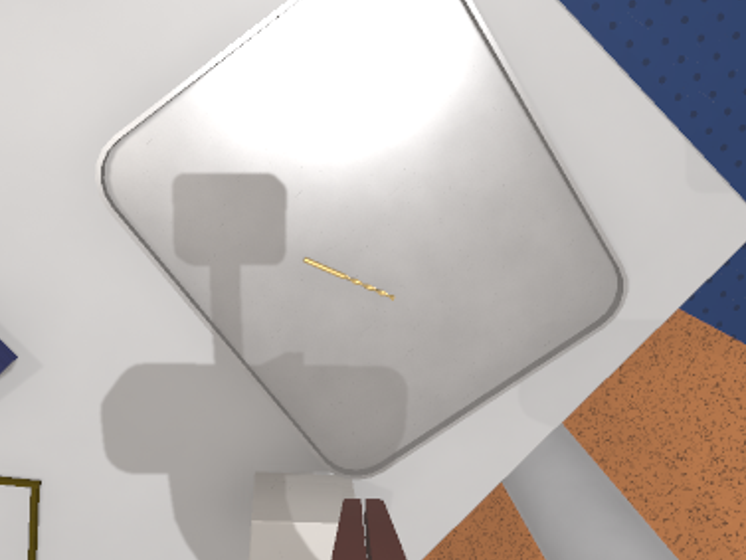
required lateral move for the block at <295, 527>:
left
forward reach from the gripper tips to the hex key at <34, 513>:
19.9cm
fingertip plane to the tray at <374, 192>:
21.6cm
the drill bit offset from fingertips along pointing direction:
21.2cm
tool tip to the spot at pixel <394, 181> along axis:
21.7cm
